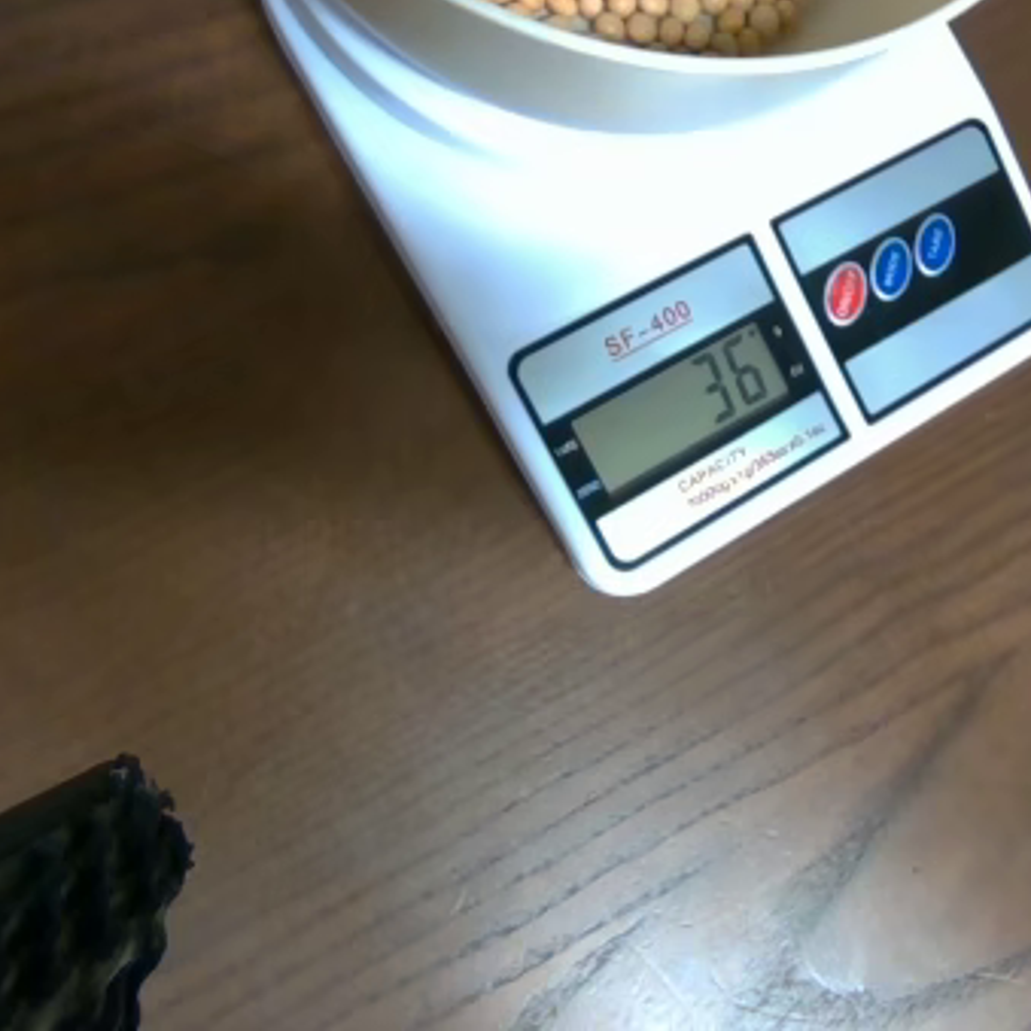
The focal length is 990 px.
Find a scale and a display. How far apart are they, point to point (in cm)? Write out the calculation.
Scale: pixel (728, 296), depth ≈ 23.2 cm
Display: pixel (722, 387), depth ≈ 23.1 cm
Difference across the image ≈ 2.2 cm
Depth difference = 23.2 - 23.1 = 0.1 cm
Total distance = √(difference across the image² + depth difference²) = √(2.2² + 0.1²) = 2.2 cm
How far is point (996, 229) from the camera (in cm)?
25.4
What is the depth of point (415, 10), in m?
0.147
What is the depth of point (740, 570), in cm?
24.6
